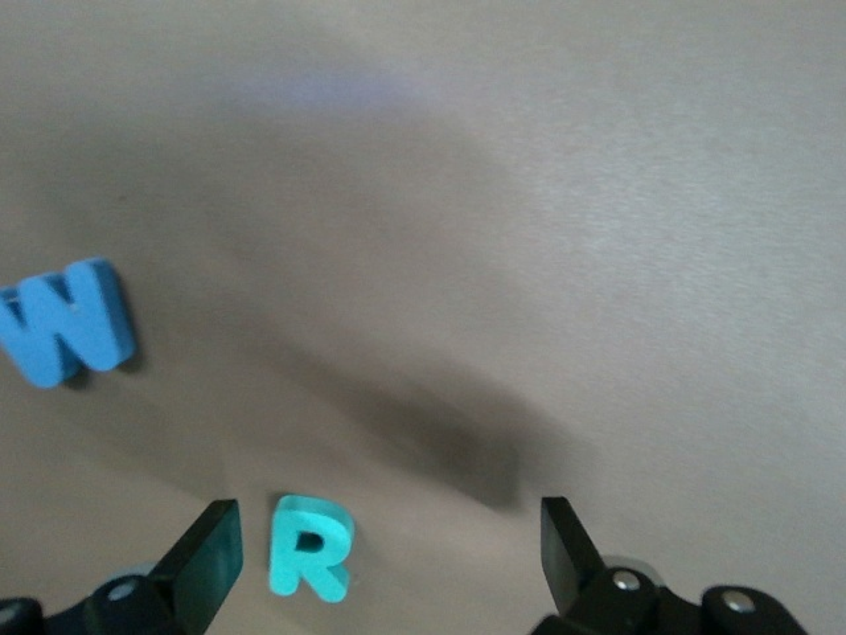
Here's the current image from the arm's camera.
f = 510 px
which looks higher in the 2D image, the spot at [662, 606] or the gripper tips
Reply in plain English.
The gripper tips are higher in the 2D image.
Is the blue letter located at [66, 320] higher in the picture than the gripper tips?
Yes.
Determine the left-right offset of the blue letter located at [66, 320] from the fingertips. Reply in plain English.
Lining my fingers up with the blue letter located at [66, 320] takes a sideways move of 9.2 cm left.
